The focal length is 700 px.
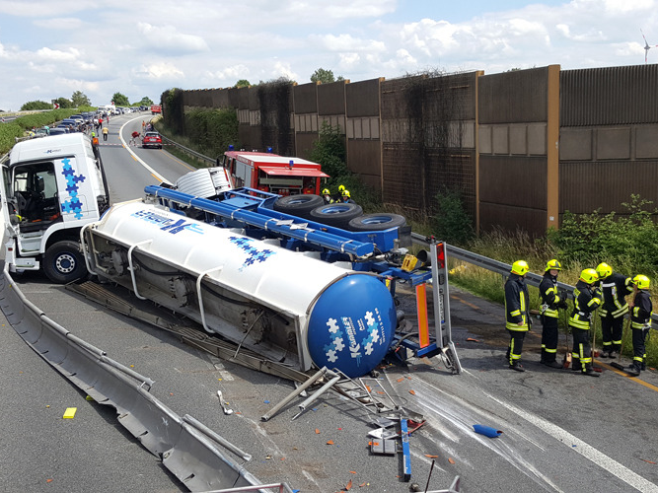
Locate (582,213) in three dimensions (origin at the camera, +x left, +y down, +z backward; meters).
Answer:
(-5.69, -0.74, -15.71)

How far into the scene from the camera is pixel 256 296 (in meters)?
9.28

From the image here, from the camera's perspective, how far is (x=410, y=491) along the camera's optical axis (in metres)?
6.08

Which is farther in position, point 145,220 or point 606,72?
point 606,72

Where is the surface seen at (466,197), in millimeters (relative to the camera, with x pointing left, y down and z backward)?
(-3776, -1345, -19273)

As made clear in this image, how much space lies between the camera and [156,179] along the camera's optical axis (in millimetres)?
32332

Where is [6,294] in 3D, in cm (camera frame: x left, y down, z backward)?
(597, 88, -1300)

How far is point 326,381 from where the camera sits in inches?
335

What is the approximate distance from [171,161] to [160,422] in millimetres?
37675

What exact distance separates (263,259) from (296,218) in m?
1.63

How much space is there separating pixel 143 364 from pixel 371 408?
10.7 ft

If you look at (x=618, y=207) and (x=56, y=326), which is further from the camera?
(x=618, y=207)

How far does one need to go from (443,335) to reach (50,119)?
75.2 m

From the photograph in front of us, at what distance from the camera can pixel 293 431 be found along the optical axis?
24.0 feet

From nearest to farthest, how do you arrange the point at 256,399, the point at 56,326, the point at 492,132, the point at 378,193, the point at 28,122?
the point at 256,399 → the point at 56,326 → the point at 492,132 → the point at 378,193 → the point at 28,122

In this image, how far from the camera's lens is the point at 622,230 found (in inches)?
575

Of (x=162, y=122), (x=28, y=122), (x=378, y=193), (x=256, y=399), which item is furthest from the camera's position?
(x=162, y=122)

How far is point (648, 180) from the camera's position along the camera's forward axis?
48.6ft

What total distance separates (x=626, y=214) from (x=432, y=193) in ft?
22.6

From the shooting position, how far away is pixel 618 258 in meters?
14.0

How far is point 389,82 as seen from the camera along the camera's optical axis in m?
23.5

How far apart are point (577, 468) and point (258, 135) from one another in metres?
33.9

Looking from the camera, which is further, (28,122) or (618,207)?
(28,122)
